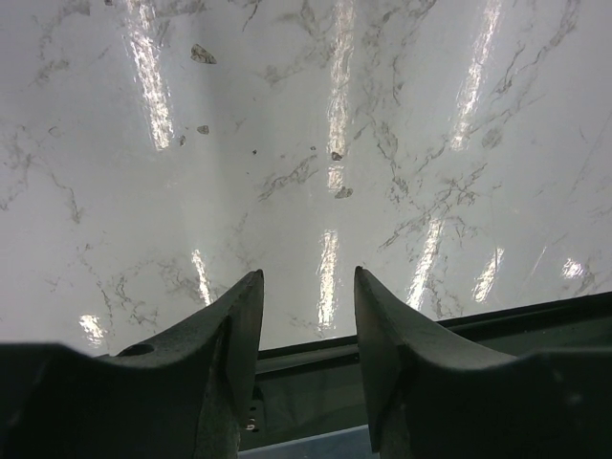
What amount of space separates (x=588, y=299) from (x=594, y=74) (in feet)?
0.801

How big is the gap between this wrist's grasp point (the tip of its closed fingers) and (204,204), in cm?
8.7

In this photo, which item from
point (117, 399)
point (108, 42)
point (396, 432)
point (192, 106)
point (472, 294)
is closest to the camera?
point (117, 399)

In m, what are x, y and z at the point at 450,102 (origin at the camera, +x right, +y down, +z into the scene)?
(0.075, -0.069, 0.201)

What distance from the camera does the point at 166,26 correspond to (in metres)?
0.152

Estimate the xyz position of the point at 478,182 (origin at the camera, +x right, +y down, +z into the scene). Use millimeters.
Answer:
(107, -31, 239)

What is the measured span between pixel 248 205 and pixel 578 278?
0.998 feet

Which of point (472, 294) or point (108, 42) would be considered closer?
point (108, 42)

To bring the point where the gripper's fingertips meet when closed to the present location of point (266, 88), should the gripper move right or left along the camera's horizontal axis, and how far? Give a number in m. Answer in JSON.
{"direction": "left", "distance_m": 0.020}

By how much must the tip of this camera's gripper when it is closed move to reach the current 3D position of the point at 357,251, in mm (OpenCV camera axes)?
(32, -5, 103)

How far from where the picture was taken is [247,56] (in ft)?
0.544

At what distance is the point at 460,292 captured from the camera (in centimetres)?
30.6

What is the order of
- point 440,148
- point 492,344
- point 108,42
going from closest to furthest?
point 108,42 → point 440,148 → point 492,344

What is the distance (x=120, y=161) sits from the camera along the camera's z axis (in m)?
0.181

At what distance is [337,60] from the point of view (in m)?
0.175

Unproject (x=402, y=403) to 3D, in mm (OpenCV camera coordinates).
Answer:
(18, 34, 73)

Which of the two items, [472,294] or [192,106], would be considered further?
[472,294]

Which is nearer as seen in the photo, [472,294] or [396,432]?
[396,432]

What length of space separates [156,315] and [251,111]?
152 mm

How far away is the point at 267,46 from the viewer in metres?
0.165

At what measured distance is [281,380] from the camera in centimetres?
32.3

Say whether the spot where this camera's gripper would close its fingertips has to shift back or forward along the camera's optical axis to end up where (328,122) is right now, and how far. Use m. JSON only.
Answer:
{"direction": "forward", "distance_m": 0.043}

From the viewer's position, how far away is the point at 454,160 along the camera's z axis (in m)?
0.224

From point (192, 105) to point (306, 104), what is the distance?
5.4 cm

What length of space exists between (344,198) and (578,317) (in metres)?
0.312

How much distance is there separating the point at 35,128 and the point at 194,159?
0.069m

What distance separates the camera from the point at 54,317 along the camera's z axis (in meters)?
0.231
